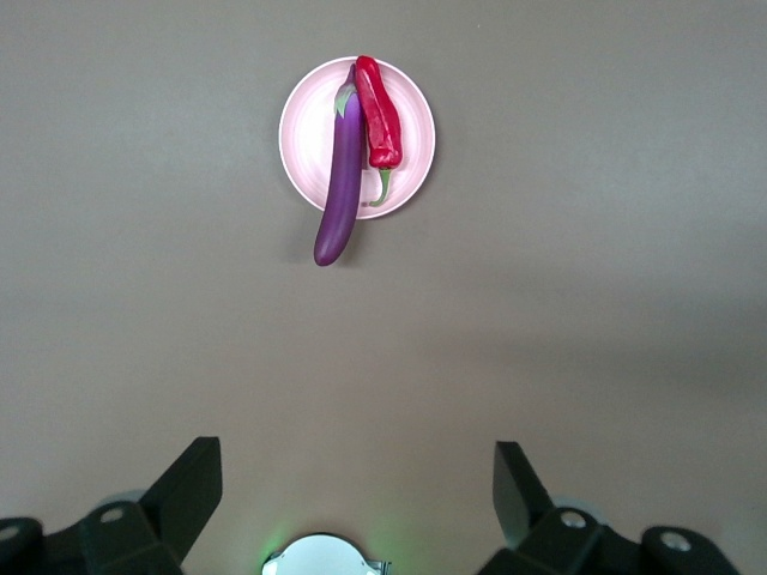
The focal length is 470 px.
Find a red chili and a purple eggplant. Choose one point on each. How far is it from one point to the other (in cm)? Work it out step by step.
Red chili: at (381, 119), depth ≈ 56.8 cm
Purple eggplant: at (342, 204), depth ≈ 56.5 cm
Offset across the image ≈ 11.6 cm
Depth offset = 56.8 − 56.5 = 0.3 cm
Straight-line distance = √(offset across the image² + depth offset²) = √(11.6² + 0.3²) = 11.6 cm
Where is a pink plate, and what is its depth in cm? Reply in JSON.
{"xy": [307, 114], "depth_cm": 60.0}
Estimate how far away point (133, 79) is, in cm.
60.0
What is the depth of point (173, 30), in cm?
58.9
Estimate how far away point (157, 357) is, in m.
0.67
